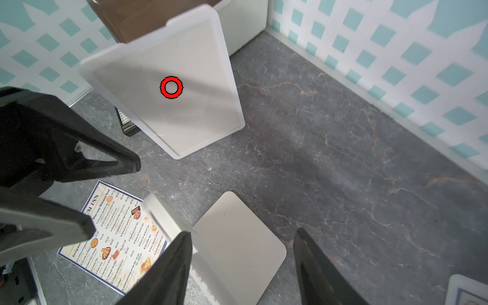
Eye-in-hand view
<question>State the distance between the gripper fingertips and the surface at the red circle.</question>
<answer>~21.6 centimetres</answer>
